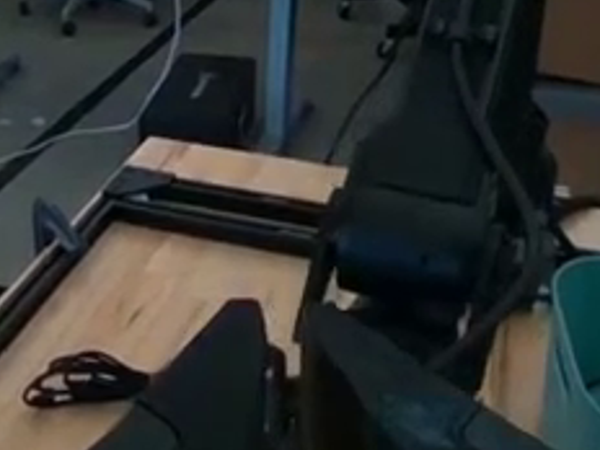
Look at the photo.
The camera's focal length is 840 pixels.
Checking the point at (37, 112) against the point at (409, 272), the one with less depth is the point at (409, 272).
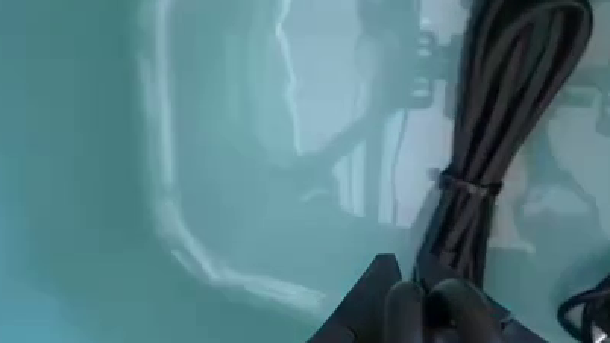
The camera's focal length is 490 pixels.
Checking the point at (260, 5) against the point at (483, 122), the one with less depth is the point at (483, 122).
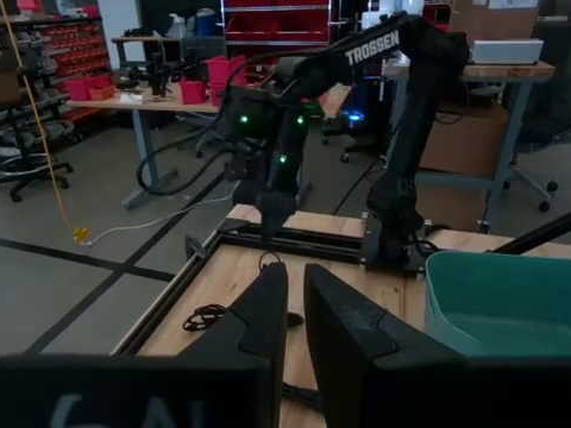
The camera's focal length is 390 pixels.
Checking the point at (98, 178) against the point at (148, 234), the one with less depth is the point at (148, 234).
